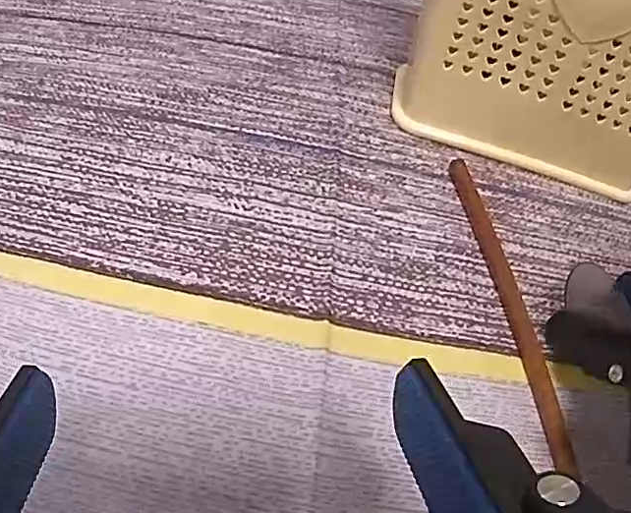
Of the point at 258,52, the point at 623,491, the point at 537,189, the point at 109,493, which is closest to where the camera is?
the point at 109,493

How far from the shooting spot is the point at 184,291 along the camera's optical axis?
189mm

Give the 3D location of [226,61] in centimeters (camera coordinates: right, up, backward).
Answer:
(-4.2, 9.6, -28.3)

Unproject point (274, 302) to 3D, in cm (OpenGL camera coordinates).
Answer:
(-1.3, -1.5, -19.4)

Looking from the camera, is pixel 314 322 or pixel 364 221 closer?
pixel 314 322

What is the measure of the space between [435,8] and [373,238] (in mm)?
98

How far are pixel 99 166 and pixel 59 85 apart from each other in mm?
61

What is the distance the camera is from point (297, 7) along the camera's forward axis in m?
0.34

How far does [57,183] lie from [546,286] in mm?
190

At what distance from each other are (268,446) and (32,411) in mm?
76

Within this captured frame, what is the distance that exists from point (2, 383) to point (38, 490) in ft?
0.11

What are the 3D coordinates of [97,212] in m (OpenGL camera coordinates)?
(-0.076, 0.015, -0.202)

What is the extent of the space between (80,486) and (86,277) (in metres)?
0.07

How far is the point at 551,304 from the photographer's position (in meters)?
0.22

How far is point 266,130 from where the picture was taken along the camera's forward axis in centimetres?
25.1

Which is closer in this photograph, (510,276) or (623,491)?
(623,491)

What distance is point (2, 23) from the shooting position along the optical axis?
0.903 feet

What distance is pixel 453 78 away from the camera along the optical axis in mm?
250

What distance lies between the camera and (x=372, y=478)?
0.524ft

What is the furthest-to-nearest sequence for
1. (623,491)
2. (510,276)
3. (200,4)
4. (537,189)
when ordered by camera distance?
(200,4)
(537,189)
(510,276)
(623,491)

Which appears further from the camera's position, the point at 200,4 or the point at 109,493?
the point at 200,4

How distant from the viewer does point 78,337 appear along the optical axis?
0.554ft

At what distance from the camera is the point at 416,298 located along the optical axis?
0.21 m
